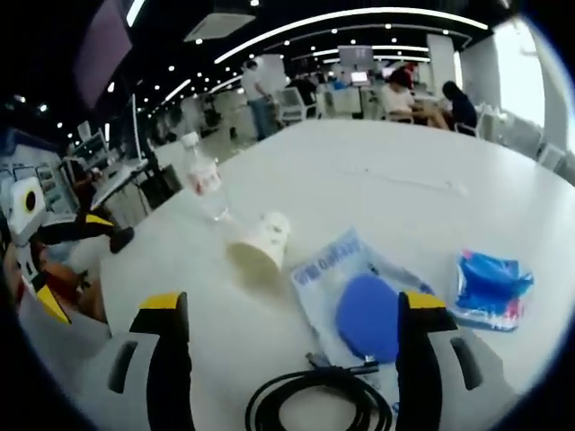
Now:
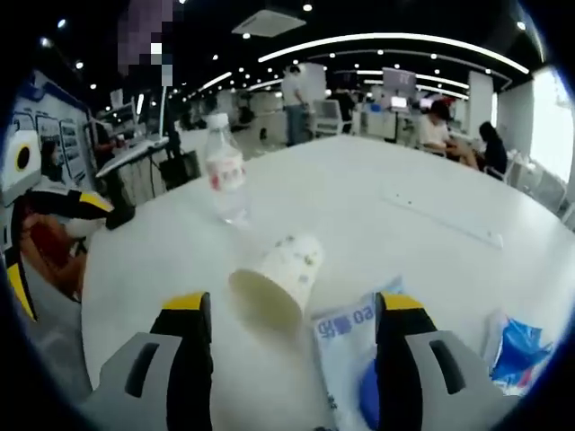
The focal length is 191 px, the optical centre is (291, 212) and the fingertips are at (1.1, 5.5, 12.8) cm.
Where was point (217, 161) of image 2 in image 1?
[196, 171]
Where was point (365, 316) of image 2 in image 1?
[329, 263]
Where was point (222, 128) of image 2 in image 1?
[194, 144]
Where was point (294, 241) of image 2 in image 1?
[264, 219]
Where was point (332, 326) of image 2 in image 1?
[305, 274]
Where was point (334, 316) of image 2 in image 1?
[305, 266]
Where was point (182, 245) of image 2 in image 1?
[183, 246]
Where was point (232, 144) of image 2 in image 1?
[205, 154]
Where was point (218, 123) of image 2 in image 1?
[191, 141]
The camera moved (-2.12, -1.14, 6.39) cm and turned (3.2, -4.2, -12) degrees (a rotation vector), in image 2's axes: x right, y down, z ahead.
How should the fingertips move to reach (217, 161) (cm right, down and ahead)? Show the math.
Same point in image 1: (196, 171)
Lens distortion: small
Corrected for the turn = (196, 171) rotated by (-3.2, 4.2, 12) degrees = (223, 167)
Disparity in x = 223 − 217 = 6 px, too small to triangulate
Depth ≈ 25.1 cm
Right of the camera ≈ -10.5 cm
Down from the camera ≈ -7.3 cm
Offset = (right, down, depth) − fingertips = (-10.5, -7.3, 25.1) − (1.1, 5.5, 12.8) = (-11.6, -12.8, 12.3) cm
Is that point where the fingertips would close? no
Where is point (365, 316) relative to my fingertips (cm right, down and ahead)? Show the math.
Same point in image 1: (329, 263)
Lens distortion: too large to triangulate
Depth ≈ 13.9 cm
Right of the camera ≈ 6.4 cm
Down from the camera ≈ 9.1 cm
Offset = (right, down, depth) − fingertips = (6.4, 9.1, 13.9) − (1.1, 5.5, 12.8) = (5.3, 3.6, 1.1) cm
Is that point where the fingertips would close? no
